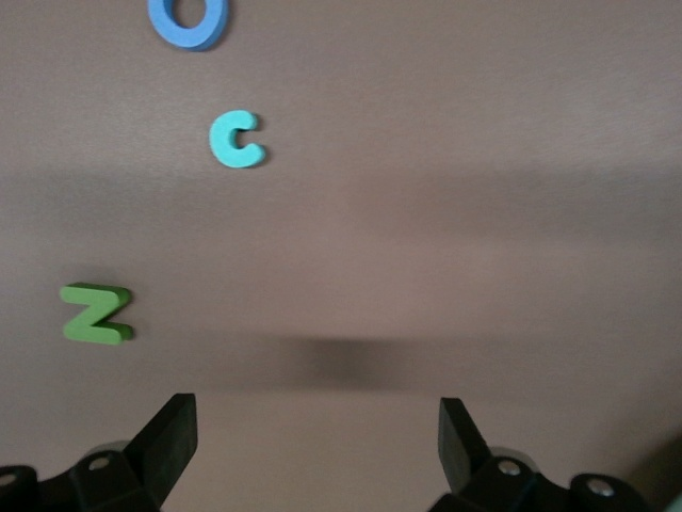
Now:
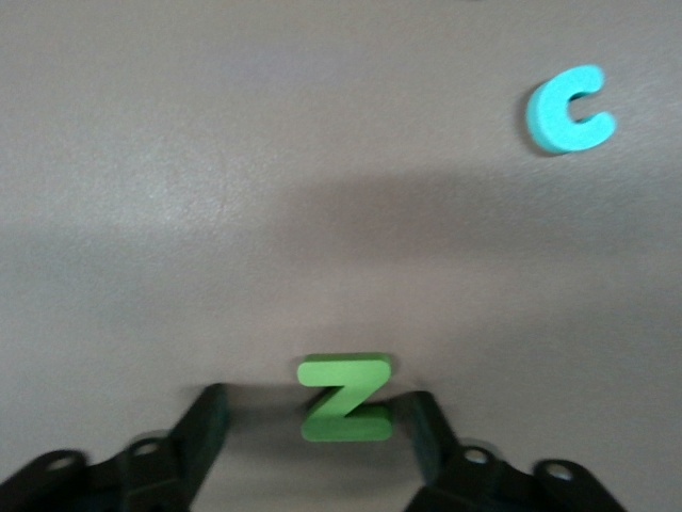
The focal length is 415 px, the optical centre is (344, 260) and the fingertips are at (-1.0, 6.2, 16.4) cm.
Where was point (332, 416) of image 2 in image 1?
[83, 324]
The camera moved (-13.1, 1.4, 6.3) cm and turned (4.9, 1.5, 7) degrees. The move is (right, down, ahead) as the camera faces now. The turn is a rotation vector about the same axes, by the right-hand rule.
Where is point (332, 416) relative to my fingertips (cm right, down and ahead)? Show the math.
Match in image 1: (83, 324)
Lens distortion: small
Without the rotation = (83, 324) rotated by (-4.9, -1.5, -7) degrees = (74, 396)
Parallax in x = 74 - 332 = -258 px
Pixels from centre = 74 - 344 = -270 px
Depth = (focal length × move right - pixels from centre × move ahead) / parallax = (415 × (-13.1) - (-270) × 6.3) / (-258) = (-5436.5 - (-1701)) / (-258) = -3735.5 / (-258) = 14.5 cm
Right of the camera = (x - centre x) × depth / focal length = (332 - 344) × 14.5 / 415 = -0.4 cm
Down from the camera = (y - centre y) × depth / focal length = (416 - 260) × 14.5 / 415 = 5.5 cm
Offset = (right, down, depth) - fingertips = (-0.4, 5.5, 14.5) - (-1.0, 6.2, 16.4) = (0.6, -0.7, -1.9) cm
Would closing now pinch that exact spot? yes
